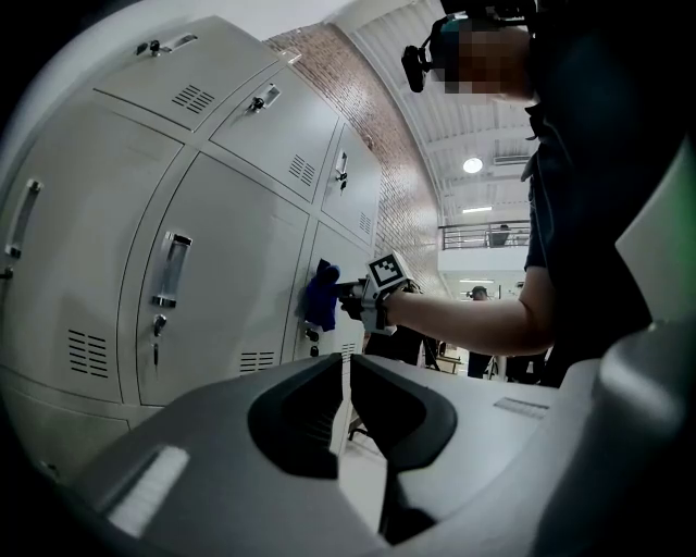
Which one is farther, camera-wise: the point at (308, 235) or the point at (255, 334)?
the point at (308, 235)

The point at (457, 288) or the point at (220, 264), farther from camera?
the point at (457, 288)

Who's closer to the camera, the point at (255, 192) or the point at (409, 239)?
the point at (255, 192)

